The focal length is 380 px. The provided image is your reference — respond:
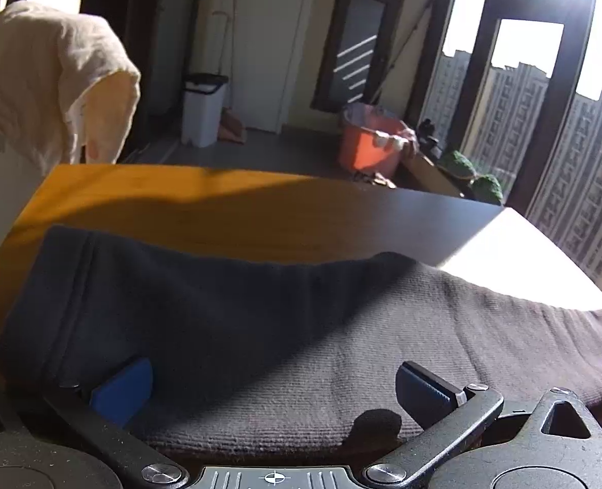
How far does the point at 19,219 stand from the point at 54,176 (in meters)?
0.085

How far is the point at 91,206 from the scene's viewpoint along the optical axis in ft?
0.895

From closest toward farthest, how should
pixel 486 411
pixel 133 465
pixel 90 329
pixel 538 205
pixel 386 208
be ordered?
1. pixel 133 465
2. pixel 486 411
3. pixel 90 329
4. pixel 386 208
5. pixel 538 205

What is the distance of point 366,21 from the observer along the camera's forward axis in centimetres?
221.2

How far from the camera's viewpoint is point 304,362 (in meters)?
0.173

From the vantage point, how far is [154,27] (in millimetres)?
1353

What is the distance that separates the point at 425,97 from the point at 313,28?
2.874 feet

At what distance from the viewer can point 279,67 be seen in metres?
2.298

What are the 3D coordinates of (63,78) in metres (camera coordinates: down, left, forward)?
(-0.170, 0.229, 0.297)

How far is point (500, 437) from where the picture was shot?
0.085m

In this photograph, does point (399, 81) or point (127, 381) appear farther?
point (399, 81)

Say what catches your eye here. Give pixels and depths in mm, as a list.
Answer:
- dark garment (272,332): 184 mm
- table (181,200): 310 mm

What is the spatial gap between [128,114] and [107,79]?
5.6cm

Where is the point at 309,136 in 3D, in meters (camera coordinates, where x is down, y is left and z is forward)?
(-0.743, -0.067, 2.559)

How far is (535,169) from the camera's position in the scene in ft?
4.130

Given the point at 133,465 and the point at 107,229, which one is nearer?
the point at 133,465

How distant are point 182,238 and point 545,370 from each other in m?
0.265

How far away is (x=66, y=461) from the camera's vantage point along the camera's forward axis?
5.2 centimetres
